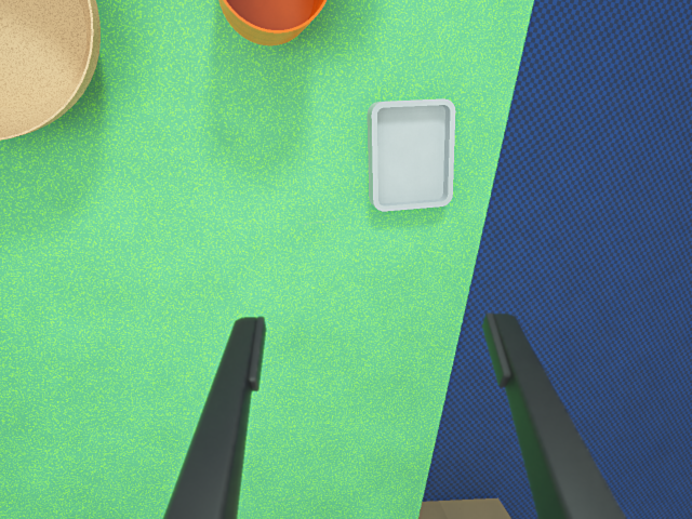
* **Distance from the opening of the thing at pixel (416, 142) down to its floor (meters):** 0.01
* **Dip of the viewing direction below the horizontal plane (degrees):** 69
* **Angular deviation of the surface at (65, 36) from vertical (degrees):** 90
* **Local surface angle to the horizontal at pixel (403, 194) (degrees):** 0
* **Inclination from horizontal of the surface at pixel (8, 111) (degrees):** 54
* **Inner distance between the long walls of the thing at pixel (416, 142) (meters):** 0.06
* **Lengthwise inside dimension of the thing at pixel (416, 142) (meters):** 0.08
